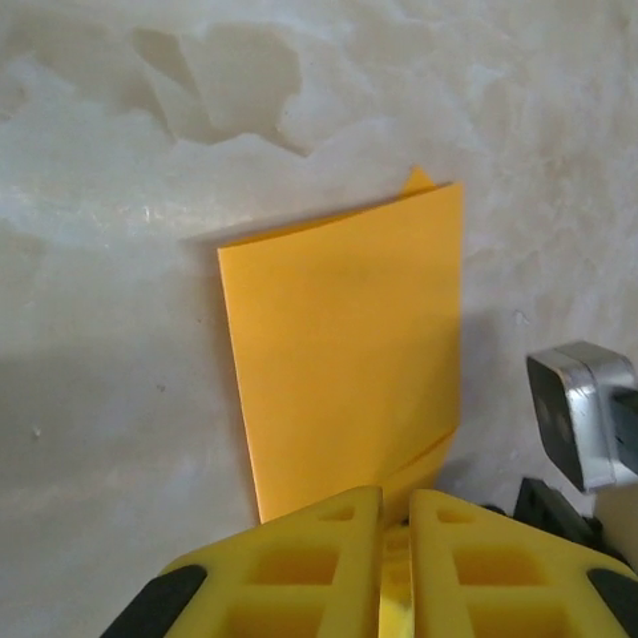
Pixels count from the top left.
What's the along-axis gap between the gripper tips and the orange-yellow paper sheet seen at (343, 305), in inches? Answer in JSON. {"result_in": 2.8}
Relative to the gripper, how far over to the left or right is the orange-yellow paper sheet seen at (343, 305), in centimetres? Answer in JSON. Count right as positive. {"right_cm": -1.6}
